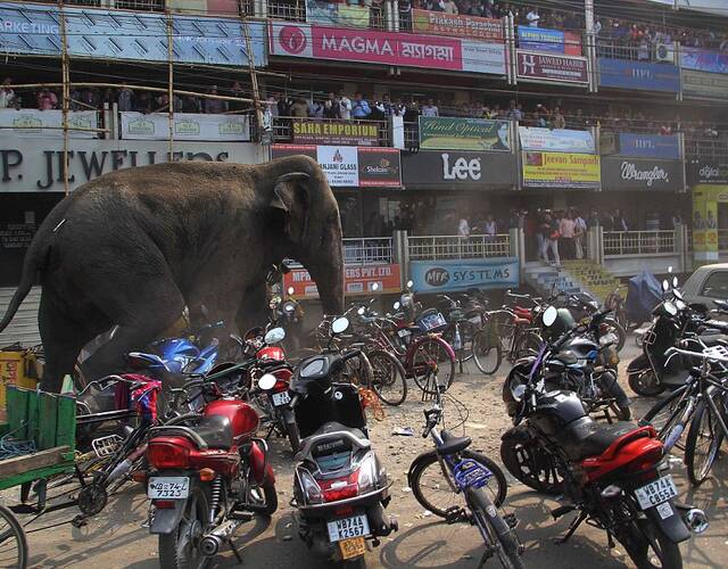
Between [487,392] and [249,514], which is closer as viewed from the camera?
[249,514]

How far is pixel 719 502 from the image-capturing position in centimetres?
459

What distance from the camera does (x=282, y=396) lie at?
493 centimetres

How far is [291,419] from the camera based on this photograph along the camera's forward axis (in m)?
5.38

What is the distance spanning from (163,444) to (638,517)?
8.12 ft

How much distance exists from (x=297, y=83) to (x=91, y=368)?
14848mm

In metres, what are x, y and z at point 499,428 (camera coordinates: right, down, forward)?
(1.43, 1.51, 6.76)

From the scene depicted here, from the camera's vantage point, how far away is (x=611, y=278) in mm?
19000

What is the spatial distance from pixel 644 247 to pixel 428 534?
18784mm

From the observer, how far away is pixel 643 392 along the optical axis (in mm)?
7543

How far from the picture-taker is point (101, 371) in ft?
19.9

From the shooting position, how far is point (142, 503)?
16.8 ft

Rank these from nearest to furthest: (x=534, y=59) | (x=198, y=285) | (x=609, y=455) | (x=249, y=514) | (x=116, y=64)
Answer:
(x=609, y=455)
(x=249, y=514)
(x=198, y=285)
(x=116, y=64)
(x=534, y=59)

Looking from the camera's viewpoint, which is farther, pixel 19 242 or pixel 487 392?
pixel 19 242

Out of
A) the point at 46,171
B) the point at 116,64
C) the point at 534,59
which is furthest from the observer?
the point at 534,59

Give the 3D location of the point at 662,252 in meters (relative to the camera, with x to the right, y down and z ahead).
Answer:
(9.79, -1.06, 21.11)

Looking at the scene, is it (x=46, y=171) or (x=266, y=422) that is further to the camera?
(x=46, y=171)

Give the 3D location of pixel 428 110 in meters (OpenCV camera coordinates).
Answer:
(1.92, -5.19, 19.28)

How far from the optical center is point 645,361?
7.54 m

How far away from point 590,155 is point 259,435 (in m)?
17.4

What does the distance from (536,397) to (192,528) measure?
211 cm

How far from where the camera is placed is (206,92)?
57.3 ft

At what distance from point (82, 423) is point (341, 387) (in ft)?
6.36
